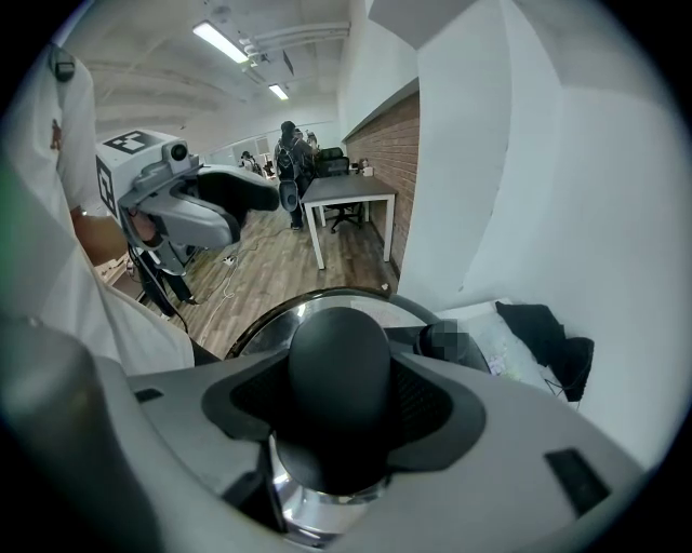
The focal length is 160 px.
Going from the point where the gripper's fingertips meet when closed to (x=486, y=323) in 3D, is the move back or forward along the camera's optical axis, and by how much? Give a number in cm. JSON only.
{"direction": "forward", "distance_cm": 20.1}

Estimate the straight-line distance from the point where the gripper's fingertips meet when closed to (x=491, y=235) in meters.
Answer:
0.420

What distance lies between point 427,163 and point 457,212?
23.9cm

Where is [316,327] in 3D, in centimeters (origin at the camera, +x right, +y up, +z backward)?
(-1.9, -3.7, -10.6)

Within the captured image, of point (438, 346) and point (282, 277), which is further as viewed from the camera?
point (282, 277)

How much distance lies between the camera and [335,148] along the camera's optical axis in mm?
2121

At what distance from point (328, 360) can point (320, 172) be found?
2.691m

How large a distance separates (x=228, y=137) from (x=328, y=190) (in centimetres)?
554.1

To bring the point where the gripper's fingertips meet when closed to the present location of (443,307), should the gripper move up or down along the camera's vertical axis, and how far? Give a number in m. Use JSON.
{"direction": "down", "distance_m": 0.063}

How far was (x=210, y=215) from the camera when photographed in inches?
3.31

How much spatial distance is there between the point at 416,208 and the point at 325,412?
2.367 ft

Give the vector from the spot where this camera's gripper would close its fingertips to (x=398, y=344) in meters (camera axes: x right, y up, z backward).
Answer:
(0.052, -0.007, -0.022)

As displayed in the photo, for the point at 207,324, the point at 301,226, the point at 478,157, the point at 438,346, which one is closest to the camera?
the point at 438,346

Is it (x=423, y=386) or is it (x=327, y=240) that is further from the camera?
(x=327, y=240)

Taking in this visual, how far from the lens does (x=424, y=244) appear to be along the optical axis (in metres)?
0.606

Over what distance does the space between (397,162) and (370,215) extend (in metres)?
1.312

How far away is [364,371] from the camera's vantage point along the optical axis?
91 mm

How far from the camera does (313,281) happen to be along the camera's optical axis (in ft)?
5.284

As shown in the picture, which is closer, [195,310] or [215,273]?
[195,310]

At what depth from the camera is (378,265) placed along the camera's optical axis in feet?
5.718

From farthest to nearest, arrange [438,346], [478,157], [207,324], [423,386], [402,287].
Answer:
[207,324]
[402,287]
[478,157]
[438,346]
[423,386]

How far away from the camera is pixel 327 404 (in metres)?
0.079

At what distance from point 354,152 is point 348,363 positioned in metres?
3.881

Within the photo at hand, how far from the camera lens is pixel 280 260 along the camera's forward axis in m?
1.928

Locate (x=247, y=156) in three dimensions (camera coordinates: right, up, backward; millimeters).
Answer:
(-2699, 3229, -3532)

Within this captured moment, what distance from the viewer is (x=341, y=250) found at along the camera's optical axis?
2009 mm

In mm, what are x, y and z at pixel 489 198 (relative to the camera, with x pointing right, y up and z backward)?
(306, 159, -262)
